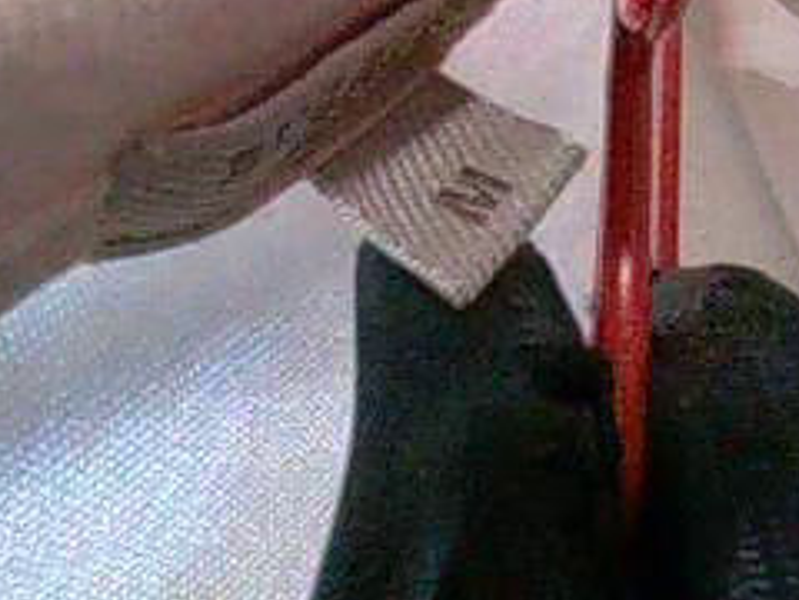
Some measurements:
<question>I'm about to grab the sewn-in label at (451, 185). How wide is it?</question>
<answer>That'd be about 1.1 centimetres.</answer>
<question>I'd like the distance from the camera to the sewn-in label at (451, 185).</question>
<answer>7.9 centimetres from the camera.</answer>
